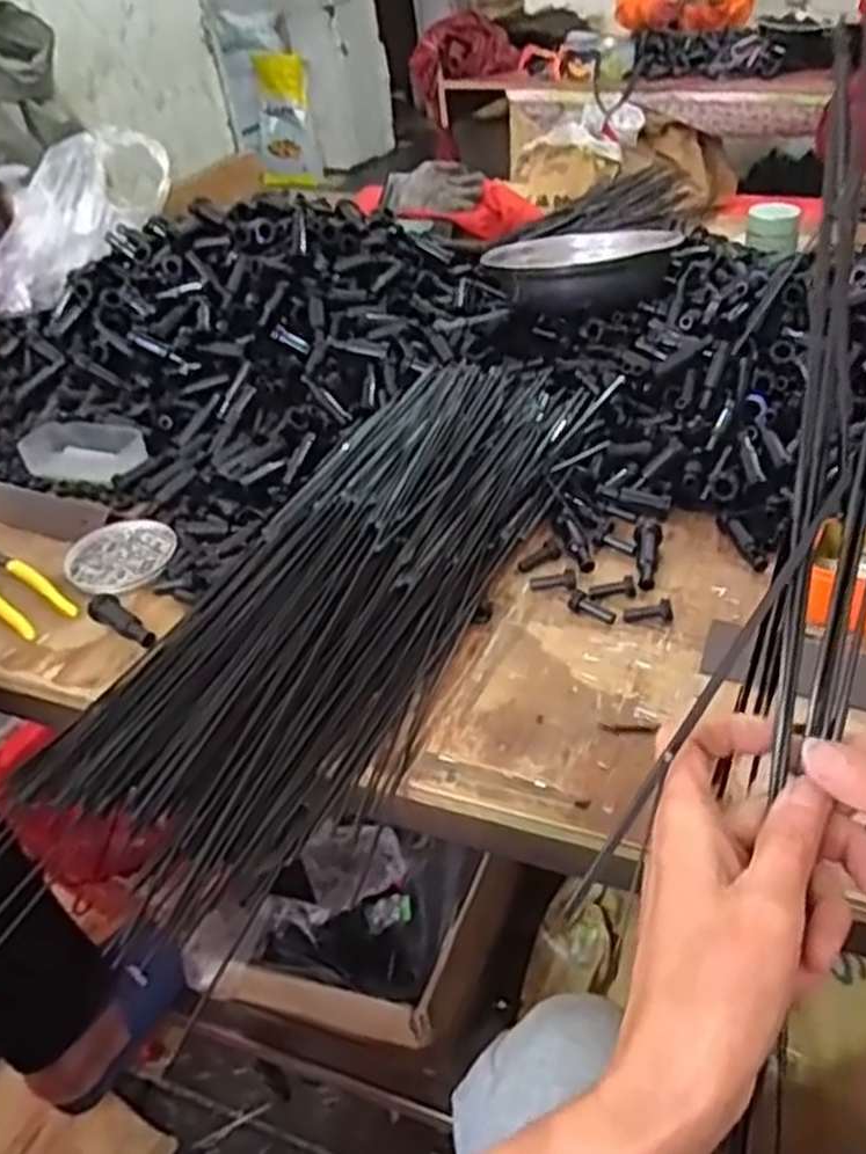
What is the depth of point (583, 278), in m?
1.020
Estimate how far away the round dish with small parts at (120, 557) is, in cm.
80.2
